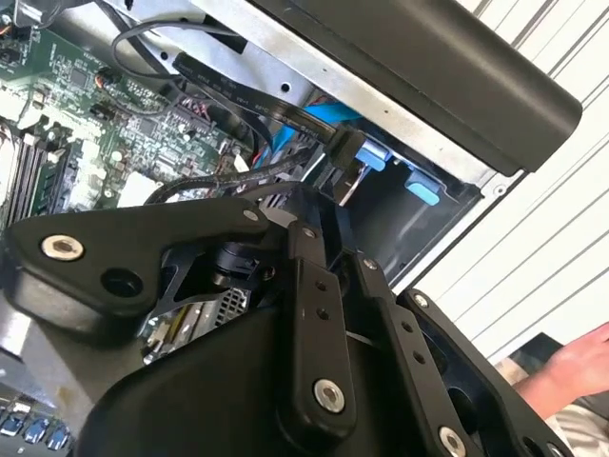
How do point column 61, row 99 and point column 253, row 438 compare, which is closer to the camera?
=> point column 253, row 438
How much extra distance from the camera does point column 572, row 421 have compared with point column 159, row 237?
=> 24.5 inches
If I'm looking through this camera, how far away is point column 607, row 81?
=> 11.0 inches
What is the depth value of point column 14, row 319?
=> 2.6 inches
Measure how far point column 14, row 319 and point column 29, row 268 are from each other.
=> 0.4 inches
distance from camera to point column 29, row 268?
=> 2.4 inches
